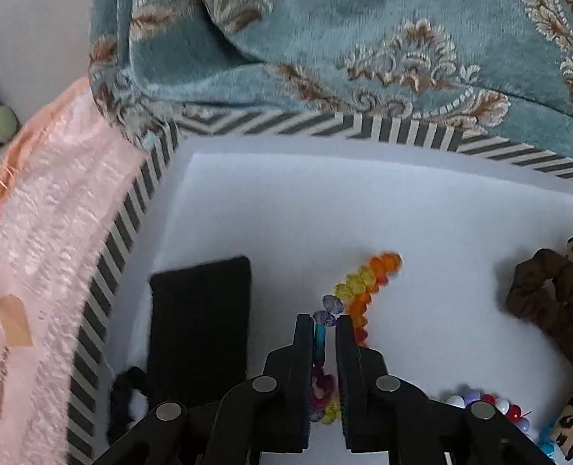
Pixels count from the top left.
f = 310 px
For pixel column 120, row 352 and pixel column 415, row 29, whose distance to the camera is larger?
pixel column 415, row 29
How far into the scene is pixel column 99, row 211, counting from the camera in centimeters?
~20.5 centimeters
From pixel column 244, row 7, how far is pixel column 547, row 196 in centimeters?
~27.3 centimeters
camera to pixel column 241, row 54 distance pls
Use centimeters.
~23.6 centimeters
